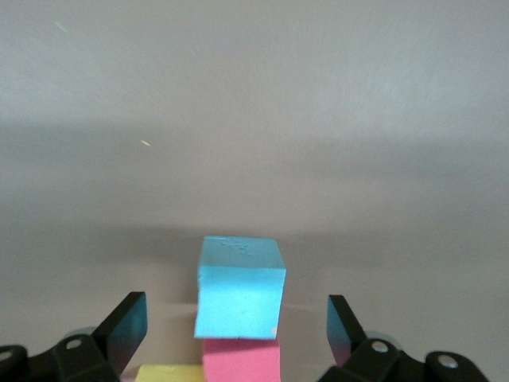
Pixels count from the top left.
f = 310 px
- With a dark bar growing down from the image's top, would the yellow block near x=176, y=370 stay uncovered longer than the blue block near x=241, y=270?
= yes
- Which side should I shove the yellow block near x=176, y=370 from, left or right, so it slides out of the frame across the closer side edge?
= right
